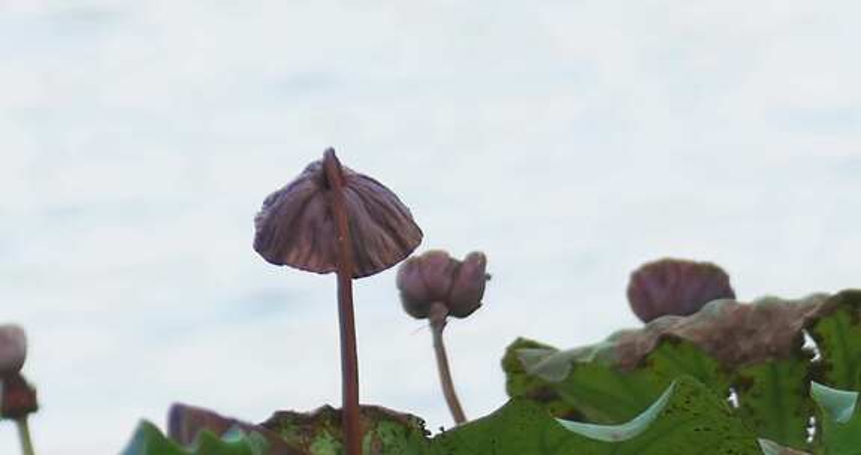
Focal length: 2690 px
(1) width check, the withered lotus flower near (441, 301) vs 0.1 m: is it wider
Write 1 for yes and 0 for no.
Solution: 0
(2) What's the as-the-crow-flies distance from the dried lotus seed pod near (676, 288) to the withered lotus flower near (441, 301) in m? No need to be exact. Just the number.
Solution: 0.3
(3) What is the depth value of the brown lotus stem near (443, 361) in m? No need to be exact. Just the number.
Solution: 1.8
